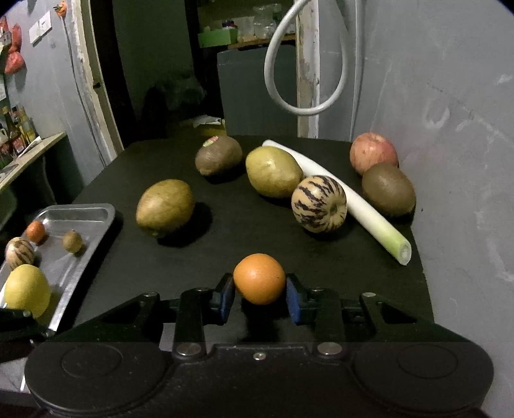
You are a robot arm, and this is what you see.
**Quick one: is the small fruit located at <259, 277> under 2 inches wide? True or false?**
true

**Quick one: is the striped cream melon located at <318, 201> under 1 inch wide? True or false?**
false

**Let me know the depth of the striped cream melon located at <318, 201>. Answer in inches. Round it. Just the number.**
8

